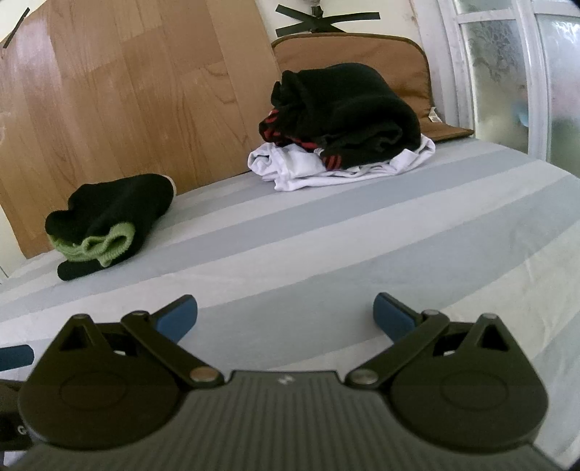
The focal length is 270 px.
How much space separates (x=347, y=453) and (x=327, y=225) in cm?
21.3

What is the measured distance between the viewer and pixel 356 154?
0.291 meters

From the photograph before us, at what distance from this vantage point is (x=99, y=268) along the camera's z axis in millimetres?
287

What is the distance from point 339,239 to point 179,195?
0.361 m

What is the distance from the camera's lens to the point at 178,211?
1.295ft

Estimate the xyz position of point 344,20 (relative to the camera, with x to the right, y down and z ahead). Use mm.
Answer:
(123, -429, 411)

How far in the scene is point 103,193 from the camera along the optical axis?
34.3 centimetres

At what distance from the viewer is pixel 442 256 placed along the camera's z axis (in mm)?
165

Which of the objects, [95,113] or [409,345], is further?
[95,113]

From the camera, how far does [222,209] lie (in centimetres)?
34.5

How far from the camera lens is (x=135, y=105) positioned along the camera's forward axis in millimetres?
421

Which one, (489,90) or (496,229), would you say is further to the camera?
(489,90)

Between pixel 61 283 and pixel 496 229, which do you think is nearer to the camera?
pixel 496 229

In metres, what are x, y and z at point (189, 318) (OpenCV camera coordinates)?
(-0.045, 0.041, 0.117)

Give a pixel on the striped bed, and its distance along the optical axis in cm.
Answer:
(326, 232), 23.1 cm

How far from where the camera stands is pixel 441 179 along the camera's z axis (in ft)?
0.845

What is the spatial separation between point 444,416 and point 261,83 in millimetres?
520

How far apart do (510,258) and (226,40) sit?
527 millimetres
